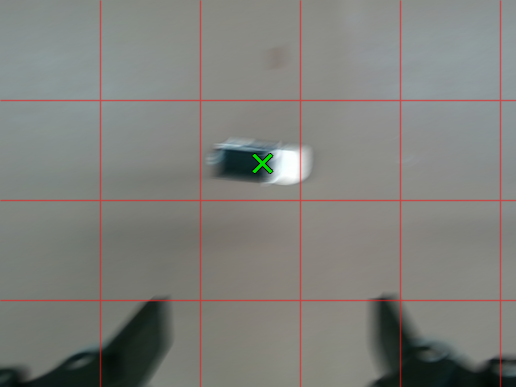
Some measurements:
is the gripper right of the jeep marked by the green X yep
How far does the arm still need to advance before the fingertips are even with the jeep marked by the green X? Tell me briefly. I'd say 34.1 centimeters.
